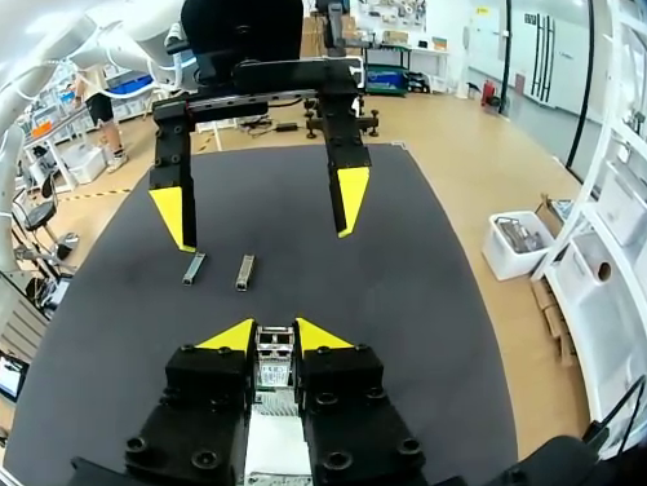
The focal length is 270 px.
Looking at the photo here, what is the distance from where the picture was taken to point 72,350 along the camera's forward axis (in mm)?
249

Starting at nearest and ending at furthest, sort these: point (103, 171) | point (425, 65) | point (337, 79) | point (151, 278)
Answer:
point (337, 79), point (151, 278), point (103, 171), point (425, 65)

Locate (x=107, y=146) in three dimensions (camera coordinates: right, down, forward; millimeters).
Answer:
(-2491, -1107, 2302)

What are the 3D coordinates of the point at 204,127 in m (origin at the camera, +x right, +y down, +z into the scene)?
(-1.251, -1.242, 2.536)

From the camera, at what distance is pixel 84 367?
237 millimetres

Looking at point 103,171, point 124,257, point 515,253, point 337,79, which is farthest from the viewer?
point 103,171

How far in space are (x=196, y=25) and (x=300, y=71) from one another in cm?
7.1

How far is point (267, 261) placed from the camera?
1.281ft

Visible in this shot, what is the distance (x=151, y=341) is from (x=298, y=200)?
1.110 ft

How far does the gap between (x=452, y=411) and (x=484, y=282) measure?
1.20 m

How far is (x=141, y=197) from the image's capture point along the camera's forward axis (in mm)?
511

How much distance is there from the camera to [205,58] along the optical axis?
0.13 m

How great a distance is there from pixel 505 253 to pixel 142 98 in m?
4.86

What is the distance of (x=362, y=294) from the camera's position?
13.89 inches

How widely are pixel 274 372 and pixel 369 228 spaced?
0.35 metres

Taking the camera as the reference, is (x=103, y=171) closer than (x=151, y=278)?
No

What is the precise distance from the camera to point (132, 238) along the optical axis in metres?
0.42

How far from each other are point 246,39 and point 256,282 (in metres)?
0.30

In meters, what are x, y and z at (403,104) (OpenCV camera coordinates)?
(1.030, -1.656, 2.925)

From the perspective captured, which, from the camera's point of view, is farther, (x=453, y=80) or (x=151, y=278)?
(x=453, y=80)

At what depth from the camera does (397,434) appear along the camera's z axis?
56 mm

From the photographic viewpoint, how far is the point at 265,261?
0.39 metres

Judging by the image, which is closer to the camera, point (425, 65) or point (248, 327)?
point (248, 327)
